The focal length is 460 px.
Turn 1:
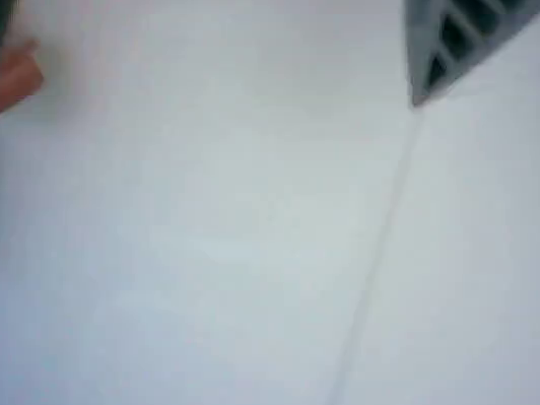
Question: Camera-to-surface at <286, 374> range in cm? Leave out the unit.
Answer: 18.5

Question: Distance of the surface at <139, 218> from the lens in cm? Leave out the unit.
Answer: 21.9

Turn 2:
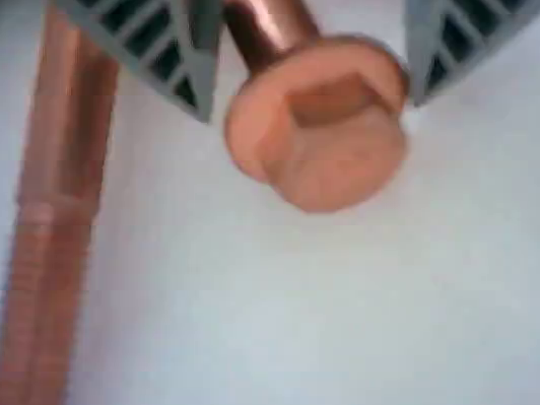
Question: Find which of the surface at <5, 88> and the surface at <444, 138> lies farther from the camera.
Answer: surface at <444, 138>

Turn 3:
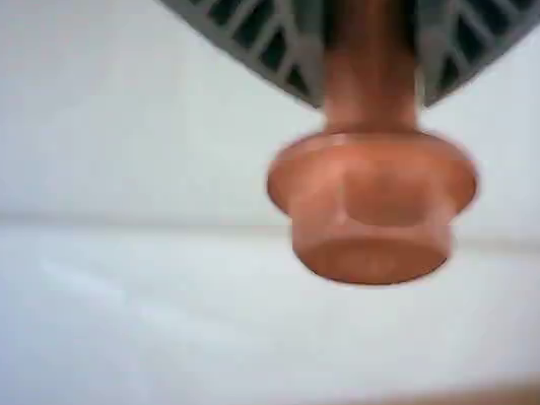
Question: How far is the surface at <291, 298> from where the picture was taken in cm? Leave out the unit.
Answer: 21.4

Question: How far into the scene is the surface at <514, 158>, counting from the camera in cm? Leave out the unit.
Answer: 23.3

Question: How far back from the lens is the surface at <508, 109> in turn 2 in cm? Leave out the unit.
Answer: 15.9

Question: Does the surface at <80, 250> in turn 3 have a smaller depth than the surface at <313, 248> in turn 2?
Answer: no

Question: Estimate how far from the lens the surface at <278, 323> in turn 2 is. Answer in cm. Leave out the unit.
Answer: 15.4

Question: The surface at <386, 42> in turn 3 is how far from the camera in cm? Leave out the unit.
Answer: 7.9

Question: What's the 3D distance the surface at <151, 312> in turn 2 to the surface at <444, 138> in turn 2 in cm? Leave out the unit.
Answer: 10.9

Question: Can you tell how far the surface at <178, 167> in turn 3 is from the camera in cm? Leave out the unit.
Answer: 20.2

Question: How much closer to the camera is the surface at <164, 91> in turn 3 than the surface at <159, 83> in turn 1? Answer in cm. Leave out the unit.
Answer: 5.9

